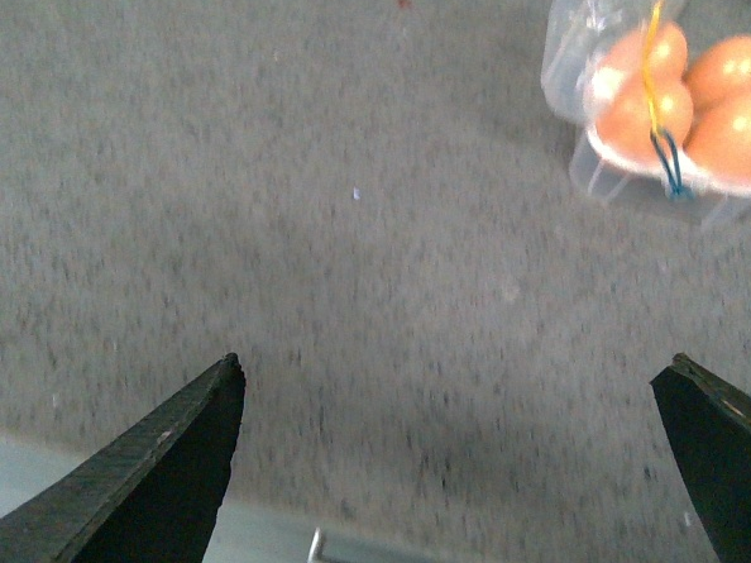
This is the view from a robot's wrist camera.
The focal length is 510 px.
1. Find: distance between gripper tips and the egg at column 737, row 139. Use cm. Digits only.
21
